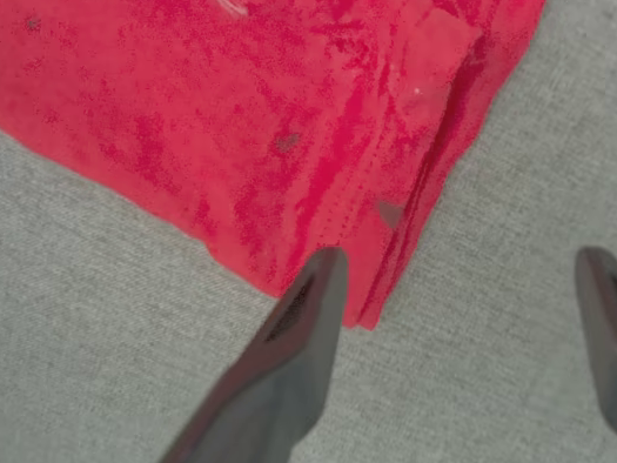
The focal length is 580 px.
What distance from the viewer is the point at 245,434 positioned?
75 mm

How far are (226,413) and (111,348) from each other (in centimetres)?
13.4

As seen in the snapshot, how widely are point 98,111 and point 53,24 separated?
1.00 inches

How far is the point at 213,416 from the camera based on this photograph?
77 mm

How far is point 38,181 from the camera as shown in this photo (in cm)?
19.0

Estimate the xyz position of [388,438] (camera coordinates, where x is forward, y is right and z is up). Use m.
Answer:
(0.189, 0.026, -0.068)

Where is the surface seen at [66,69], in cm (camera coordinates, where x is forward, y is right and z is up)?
(17.7, -6.5, 4.5)

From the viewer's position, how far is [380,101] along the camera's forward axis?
15.5 centimetres

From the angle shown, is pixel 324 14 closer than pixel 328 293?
No

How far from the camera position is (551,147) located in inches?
6.17

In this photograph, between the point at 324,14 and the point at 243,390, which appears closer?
the point at 243,390

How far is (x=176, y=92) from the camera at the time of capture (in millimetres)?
171

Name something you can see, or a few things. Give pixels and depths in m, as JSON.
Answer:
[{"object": "garment", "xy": [232, 26], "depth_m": 0.165}]

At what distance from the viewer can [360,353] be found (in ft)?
0.598

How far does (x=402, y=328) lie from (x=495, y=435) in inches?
1.93

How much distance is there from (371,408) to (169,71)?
117mm

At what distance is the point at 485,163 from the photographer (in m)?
0.161

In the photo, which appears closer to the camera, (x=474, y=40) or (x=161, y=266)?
(x=474, y=40)
